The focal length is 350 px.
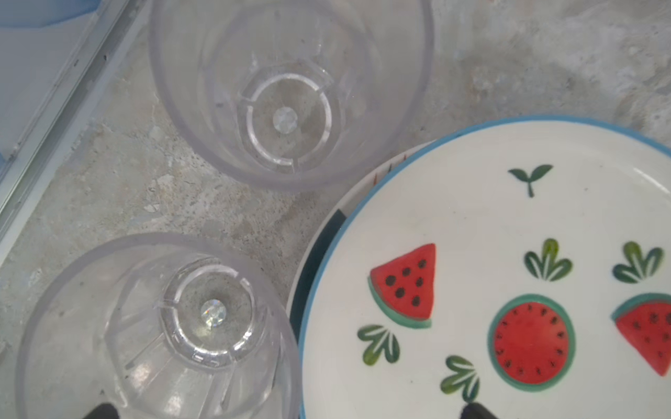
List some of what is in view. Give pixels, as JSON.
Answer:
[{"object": "table glass", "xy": [154, 376]}]

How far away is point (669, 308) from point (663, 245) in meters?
0.028

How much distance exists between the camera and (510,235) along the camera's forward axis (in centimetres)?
17.3

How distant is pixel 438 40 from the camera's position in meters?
0.206

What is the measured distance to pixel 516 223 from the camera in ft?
0.568

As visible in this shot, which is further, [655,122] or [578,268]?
[655,122]

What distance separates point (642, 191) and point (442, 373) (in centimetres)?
11.6

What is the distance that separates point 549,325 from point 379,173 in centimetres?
10.1

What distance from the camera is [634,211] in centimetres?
17.7

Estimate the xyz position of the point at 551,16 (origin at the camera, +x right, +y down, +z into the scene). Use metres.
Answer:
(0.117, -0.099, 0.215)

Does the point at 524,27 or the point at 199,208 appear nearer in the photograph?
the point at 199,208

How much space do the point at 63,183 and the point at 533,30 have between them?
0.270 metres

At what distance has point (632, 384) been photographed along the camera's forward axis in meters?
0.179

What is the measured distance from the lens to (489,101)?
0.209 metres

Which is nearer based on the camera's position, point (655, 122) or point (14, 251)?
point (14, 251)

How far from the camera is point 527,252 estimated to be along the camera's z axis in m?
0.174

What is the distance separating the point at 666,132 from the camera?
8.78 inches

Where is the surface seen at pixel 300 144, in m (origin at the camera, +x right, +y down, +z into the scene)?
(-0.020, -0.032, 0.190)
